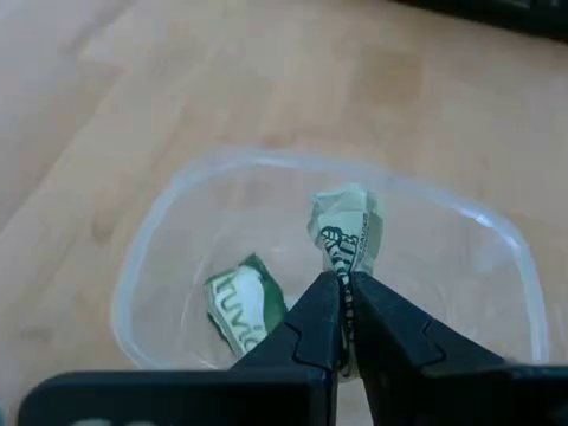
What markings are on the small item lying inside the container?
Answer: It has green lettering on a white background, with a darker green area beside it.
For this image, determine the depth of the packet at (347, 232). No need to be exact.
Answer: 11 cm
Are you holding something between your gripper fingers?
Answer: Yes, a small wrapped item.
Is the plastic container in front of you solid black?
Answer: No, it's clear and see-through.
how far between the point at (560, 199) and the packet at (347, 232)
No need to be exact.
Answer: 18 cm
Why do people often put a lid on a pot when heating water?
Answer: A lid traps heat and steam, so the water boils faster.
